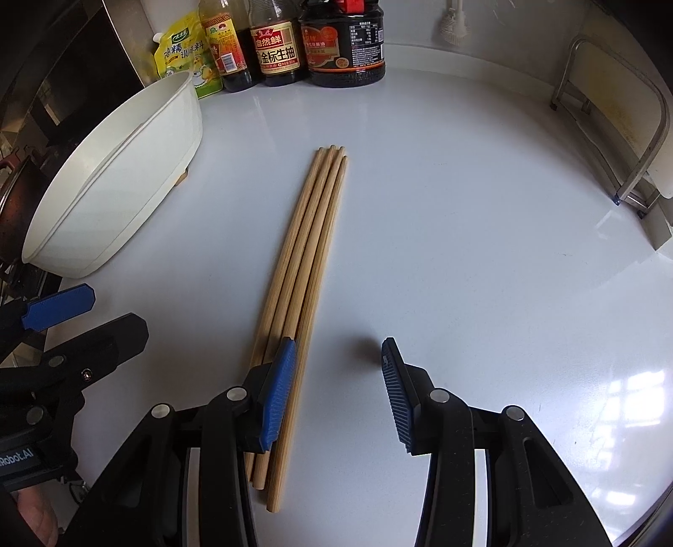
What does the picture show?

A black gripper with blue-padded fingers is over a white counter with wooden sticks, a white basin, sauce bottles and a metal rack around it.

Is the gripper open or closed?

The gripper is open.

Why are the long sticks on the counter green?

They aren't green; they're light brown.

Ranking the spot at pixel (253, 428) and the white counter seen at (463, 253) by distance from the camera, which comes out farther?

It's the white counter seen at (463, 253).

